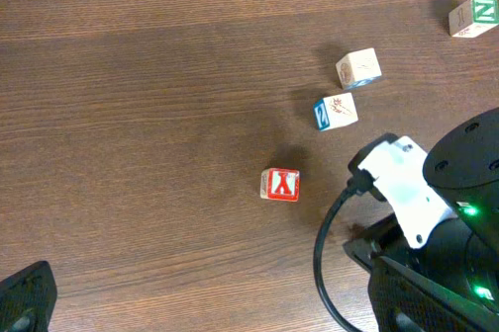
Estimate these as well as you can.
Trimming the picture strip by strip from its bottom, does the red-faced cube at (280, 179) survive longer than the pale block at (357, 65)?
no
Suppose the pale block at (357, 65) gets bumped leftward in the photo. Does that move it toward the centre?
yes
